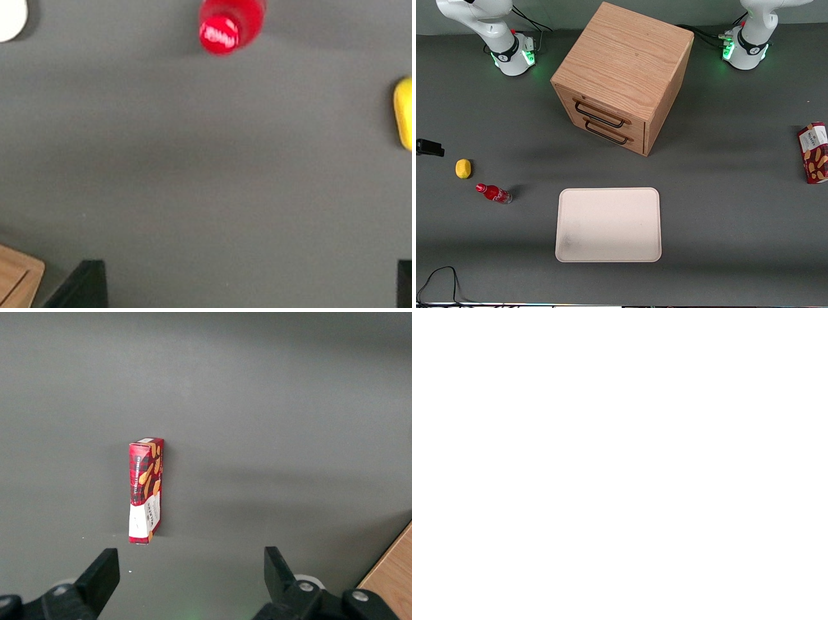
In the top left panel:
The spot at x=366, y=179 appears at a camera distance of 54.1 cm.
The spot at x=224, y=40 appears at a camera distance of 31.8 cm.
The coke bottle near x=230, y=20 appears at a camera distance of 31.8 cm.
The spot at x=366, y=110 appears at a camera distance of 50.8 cm.
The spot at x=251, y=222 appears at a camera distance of 58.3 cm.
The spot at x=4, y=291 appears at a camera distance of 58.3 cm.
